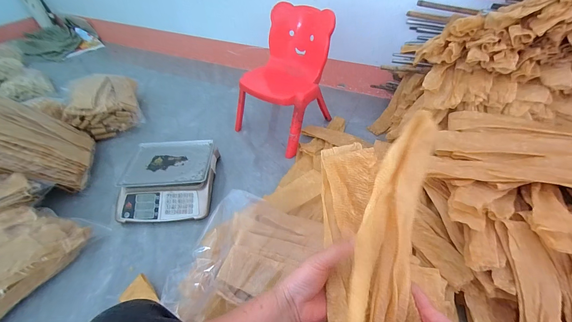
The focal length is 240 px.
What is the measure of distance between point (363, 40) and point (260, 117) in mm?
680

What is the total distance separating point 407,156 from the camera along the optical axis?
1.103 ft

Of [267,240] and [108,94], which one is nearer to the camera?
[267,240]

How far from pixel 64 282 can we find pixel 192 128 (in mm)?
813

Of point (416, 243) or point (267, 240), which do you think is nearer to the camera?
point (267, 240)

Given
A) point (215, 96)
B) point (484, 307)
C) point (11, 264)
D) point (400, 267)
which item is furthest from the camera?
point (215, 96)

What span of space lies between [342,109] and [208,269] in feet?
3.507

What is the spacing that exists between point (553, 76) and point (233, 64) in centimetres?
164.9

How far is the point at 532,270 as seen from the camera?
54.0cm

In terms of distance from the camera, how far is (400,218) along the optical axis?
30.2cm

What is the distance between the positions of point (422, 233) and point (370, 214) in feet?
1.740

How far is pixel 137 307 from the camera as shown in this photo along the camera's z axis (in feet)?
1.032

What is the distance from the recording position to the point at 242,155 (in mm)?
1132

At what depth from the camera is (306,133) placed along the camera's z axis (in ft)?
3.803

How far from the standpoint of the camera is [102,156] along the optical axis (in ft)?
3.614

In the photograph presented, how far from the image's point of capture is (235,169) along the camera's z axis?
42.13 inches

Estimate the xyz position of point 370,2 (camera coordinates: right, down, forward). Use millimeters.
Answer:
(413, -772, 1170)

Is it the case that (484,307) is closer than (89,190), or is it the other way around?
(484,307)

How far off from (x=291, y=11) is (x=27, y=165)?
1.197m

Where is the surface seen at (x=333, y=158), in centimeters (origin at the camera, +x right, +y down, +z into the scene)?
(7.5, -0.4, 38.2)

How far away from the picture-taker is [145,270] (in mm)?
785

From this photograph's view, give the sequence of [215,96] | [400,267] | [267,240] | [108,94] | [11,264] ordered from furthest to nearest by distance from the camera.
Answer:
1. [215,96]
2. [108,94]
3. [11,264]
4. [267,240]
5. [400,267]

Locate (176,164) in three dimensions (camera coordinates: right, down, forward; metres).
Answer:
(-0.441, 0.015, 0.965)
